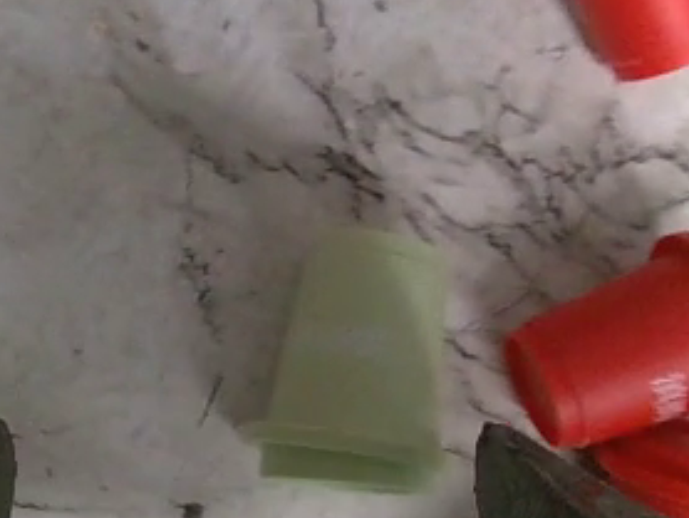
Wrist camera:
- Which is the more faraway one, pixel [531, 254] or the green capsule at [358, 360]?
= pixel [531, 254]
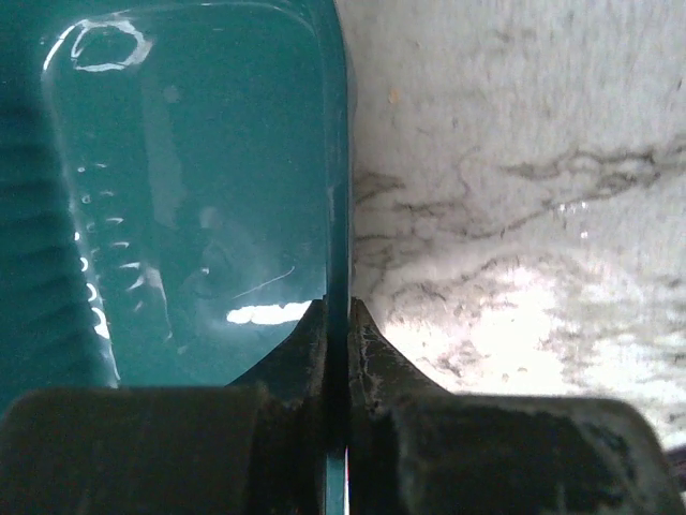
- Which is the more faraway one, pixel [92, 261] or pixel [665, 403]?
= pixel [92, 261]
